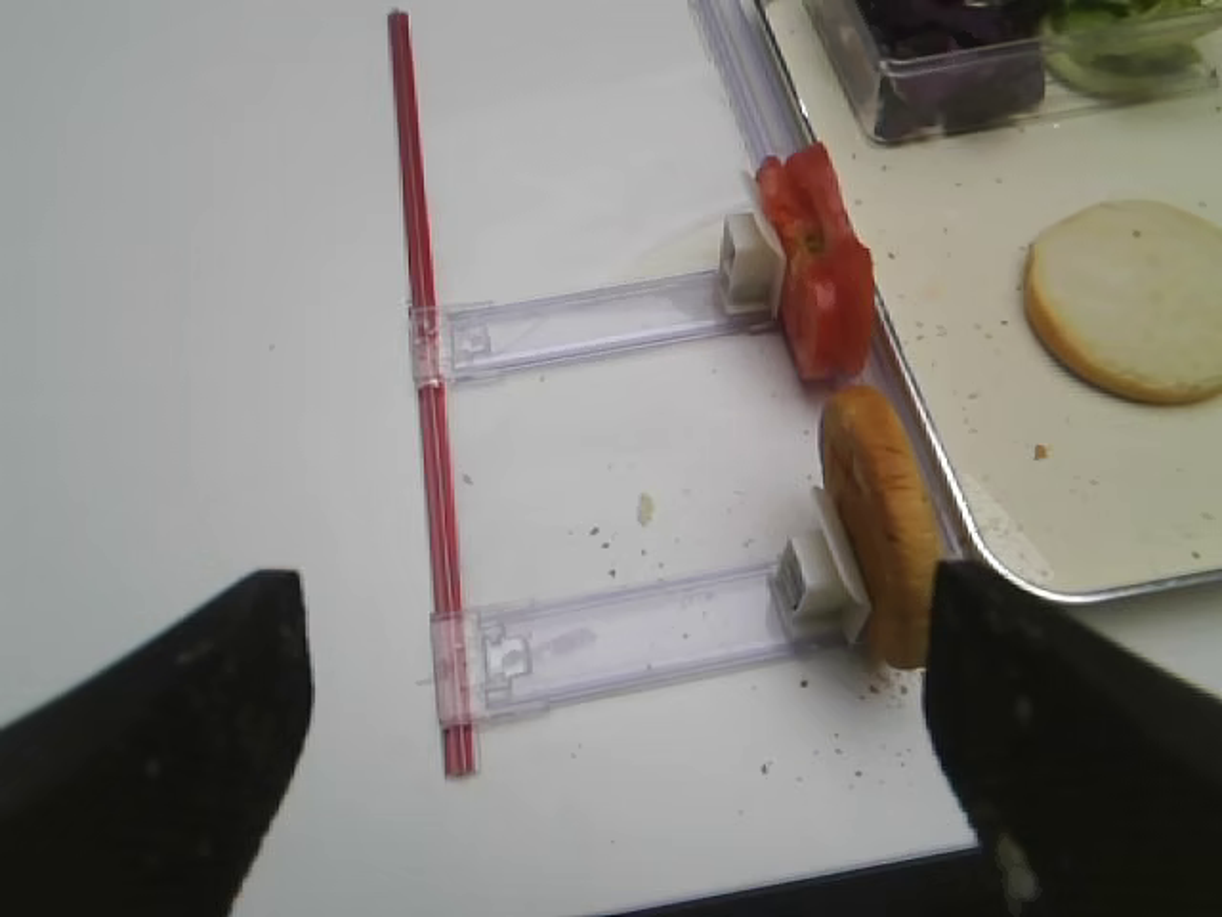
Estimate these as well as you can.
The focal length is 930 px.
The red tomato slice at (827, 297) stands 6.7 centimeters high.
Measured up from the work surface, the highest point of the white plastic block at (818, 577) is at 6.1 centimeters.
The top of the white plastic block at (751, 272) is 4.6 centimeters above the work surface.
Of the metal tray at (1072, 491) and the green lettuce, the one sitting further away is the green lettuce.
